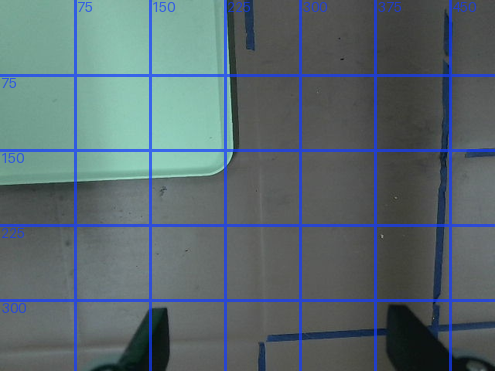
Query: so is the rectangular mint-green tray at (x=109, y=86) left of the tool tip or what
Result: yes
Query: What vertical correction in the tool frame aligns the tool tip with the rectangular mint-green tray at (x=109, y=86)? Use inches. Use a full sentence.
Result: The up/down move of the end effector in its own frame that lines it up with the rectangular mint-green tray at (x=109, y=86) is 6 inches up.
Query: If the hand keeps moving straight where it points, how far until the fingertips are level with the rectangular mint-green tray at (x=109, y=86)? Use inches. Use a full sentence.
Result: To be level with the rectangular mint-green tray at (x=109, y=86), the gripper must still advance 11 inches.
